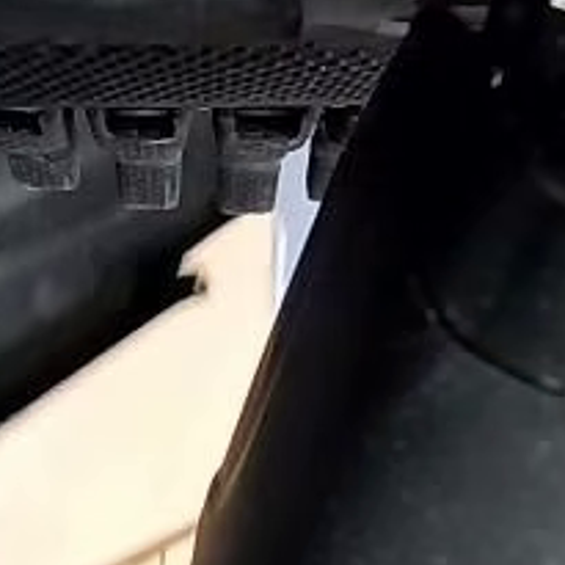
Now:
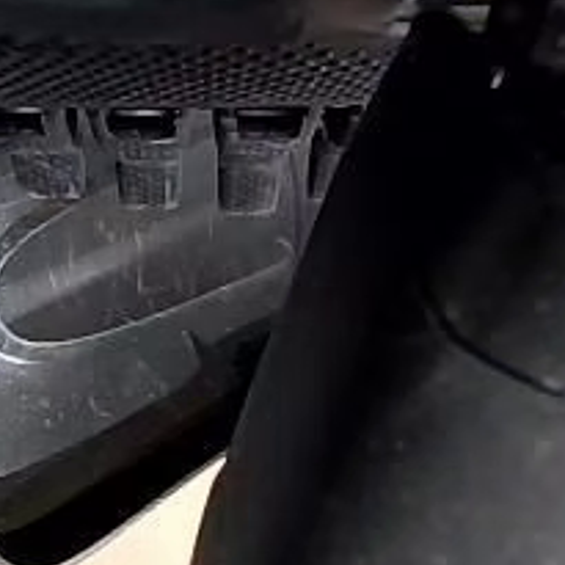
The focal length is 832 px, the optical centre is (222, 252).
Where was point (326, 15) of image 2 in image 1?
on the gripper
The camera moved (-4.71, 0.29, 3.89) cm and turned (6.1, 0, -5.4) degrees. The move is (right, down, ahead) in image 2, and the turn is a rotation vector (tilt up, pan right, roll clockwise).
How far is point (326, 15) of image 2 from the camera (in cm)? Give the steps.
Same point in image 1: it moves with the camera, so can't triangulate
Depth ~ 6.8 cm
